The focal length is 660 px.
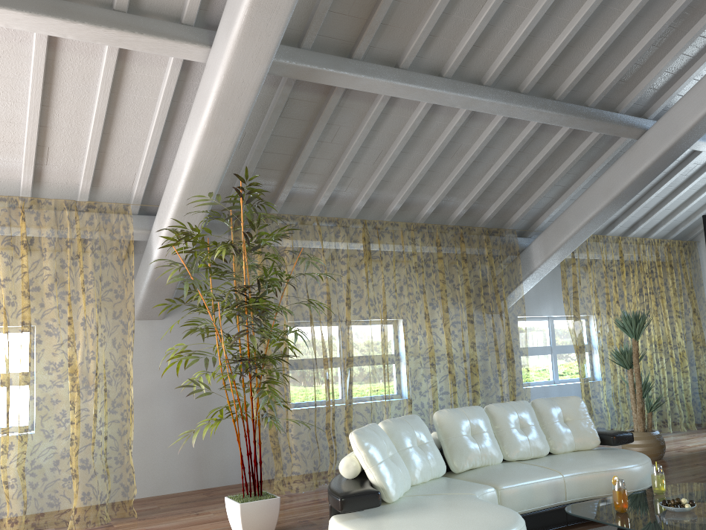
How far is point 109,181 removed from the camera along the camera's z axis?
17.9 ft

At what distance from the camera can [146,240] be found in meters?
5.82

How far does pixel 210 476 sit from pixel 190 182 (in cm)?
309

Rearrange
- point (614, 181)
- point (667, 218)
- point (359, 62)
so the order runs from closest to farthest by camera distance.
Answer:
point (359, 62) → point (614, 181) → point (667, 218)

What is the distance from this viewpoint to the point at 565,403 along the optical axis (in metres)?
5.18

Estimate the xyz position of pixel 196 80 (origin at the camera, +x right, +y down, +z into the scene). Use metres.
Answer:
(-1.14, -1.35, 4.85)

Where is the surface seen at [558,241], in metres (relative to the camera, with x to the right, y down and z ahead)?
(2.30, -0.26, 7.40)

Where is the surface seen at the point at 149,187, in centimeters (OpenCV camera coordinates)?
(-174, -66, 565)

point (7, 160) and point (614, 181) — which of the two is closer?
point (7, 160)

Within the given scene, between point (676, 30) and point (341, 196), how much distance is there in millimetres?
3312

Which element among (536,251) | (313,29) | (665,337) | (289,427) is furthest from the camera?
(665,337)

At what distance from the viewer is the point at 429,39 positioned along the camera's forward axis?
5.11m

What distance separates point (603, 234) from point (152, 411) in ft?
19.7

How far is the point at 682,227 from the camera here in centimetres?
908

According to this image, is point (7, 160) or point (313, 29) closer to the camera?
point (313, 29)

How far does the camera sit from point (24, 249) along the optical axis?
17.3m

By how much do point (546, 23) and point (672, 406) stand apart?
12.2 m

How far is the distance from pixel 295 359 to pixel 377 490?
24.6ft

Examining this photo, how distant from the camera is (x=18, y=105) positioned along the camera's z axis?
4609mm

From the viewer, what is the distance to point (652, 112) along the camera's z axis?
663 cm

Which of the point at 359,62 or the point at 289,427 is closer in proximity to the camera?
the point at 359,62

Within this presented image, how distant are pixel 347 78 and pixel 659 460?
4.92m

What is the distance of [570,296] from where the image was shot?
539 inches
